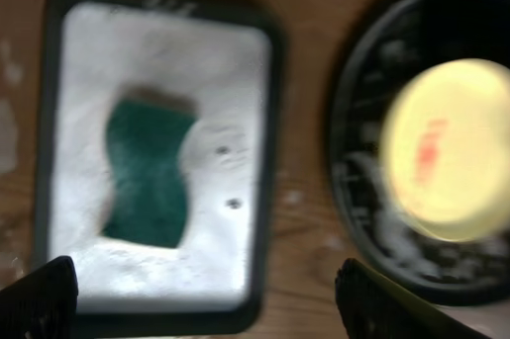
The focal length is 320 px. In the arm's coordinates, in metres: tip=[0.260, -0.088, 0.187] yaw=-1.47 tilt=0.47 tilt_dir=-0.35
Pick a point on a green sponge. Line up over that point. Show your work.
Green sponge: pixel (147, 130)
Spot straight below the gripper: (160, 195)
Error right in the picture ≈ -0.011 m
Error up in the picture ≈ 0.052 m
Picture right, in the arm's axes = (cos(yaw), sin(yaw)) = (cos(-1.47), sin(-1.47)) = (0.101, -0.995)
Picture up, in the arm's axes = (-sin(yaw), cos(yaw)) = (0.995, 0.101)
Move = error right × picture right + error up × picture up = -0.011 × (0.101, -0.995) + 0.052 × (0.995, 0.101) = (0.051, 0.016) m
New position = tip + move = (0.260, -0.088) + (0.051, 0.016) = (0.311, -0.072) m
Distance to move = √(0.051² + 0.016²) = 0.053 m
Lined up before the move (within 0.02 m)? 0.053 ≥ 0.02, so no
